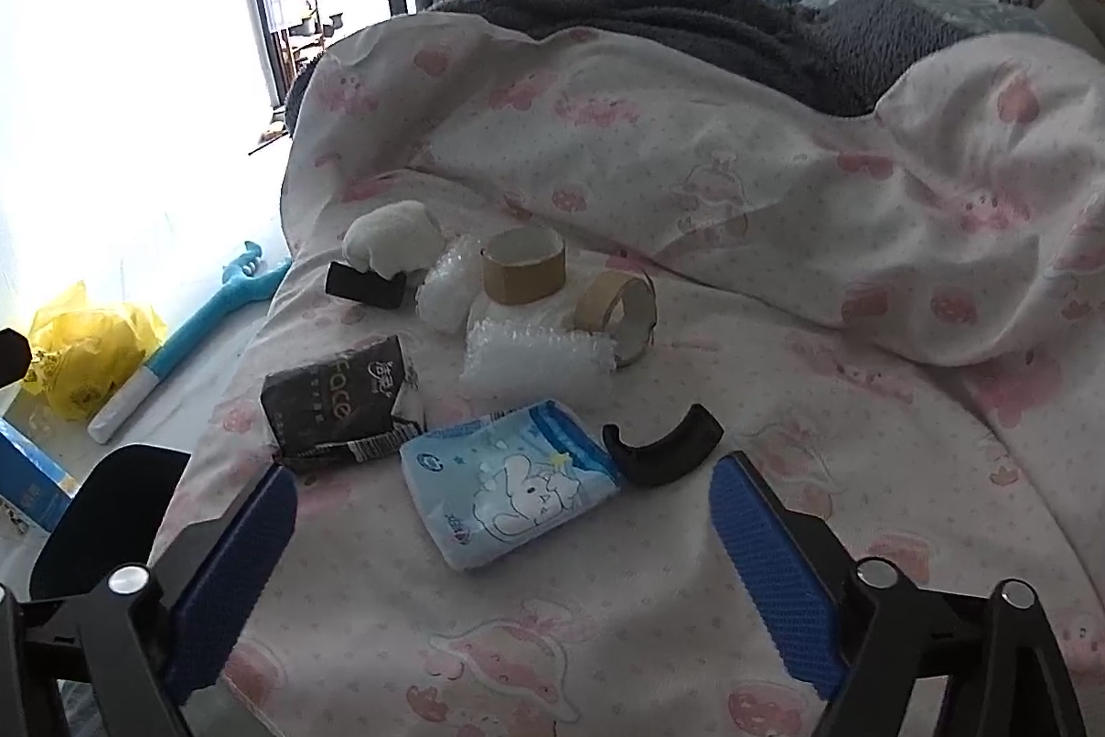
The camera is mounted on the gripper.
Ranking the objects by how close they appear to the image's bottom edge, closest first, does the black tissue pack at (339, 410) rank above the white fluffy ball?
Answer: yes
If the left and right halves of the photo were swapped, would the black tissue pack at (339, 410) end up in the right half?
Answer: yes
If the photo were rotated 180 degrees, which side of the black tissue pack at (339, 410) would the blue tissue pack at (513, 483) be on, left or right?
Answer: left
If you widened the canvas to add room next to the white fluffy ball on the side away from the thin tape roll at (618, 308), which edge would you extend, right or left?
Answer: left
To turn away from the small black block at (364, 284), should the wrist camera pan left or right?
Answer: right
Would 'it's to the right of the thin tape roll at (618, 308)' be a correct hint for locating the white fluffy ball in this photo?
Answer: no
